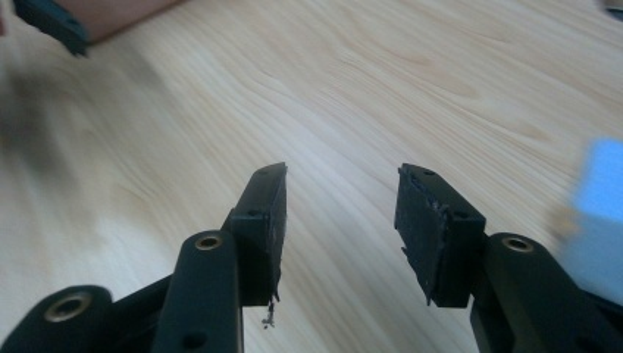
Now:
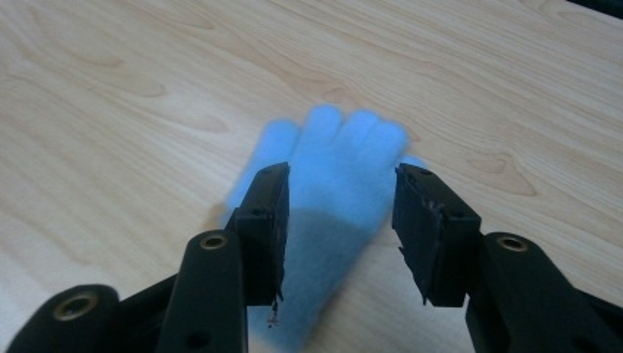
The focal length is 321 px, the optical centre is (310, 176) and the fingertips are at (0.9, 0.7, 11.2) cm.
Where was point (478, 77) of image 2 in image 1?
out of view
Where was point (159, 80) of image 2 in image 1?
[469, 82]
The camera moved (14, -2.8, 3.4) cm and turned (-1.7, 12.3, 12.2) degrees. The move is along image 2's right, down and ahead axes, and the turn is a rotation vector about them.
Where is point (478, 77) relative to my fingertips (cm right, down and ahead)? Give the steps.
Same point in image 1: out of view, so can't triangulate
Estimated depth ≈ 21.0 cm
Right of the camera = (x - centre x) * depth / focal length = (478 - 310) * 21.0 / 321 = 11.0 cm
Down from the camera = (y - centre y) * depth / focal length = (77 - 176) * 21.0 / 321 = -6.5 cm
From the fingertips = (right, down, depth) - fingertips = (11.0, -6.5, 21.0) - (0.9, 0.7, 11.2) = (10.1, -7.2, 9.8) cm
If I closed now, would that point be between the fingertips? no
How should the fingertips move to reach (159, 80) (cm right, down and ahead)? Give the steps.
Same point in image 1: (469, 82)
Lens distortion: small
Corrected for the turn = (469, 82) rotated by (1.7, -12.3, -12.2) degrees = (370, 56)
Parallax in x = 370 - 159 = 211 px
Pixels from centre = 370 - 310 = 60 px
Depth = (focal length * move right - pixels from centre * move ahead) / parallax = (321 * 14 - 60 * 3.4) / 211 = (4494 - 204) / 211 = 4290 / 211 = 20.3 cm
Right of the camera ≈ -9.7 cm
Down from the camera ≈ -6.1 cm
From the fingertips = (right, down, depth) - fingertips = (-9.7, -6.1, 20.3) - (0.9, 0.7, 11.2) = (-10.6, -6.8, 9.1) cm
If I closed now, would that point be between the fingertips? no
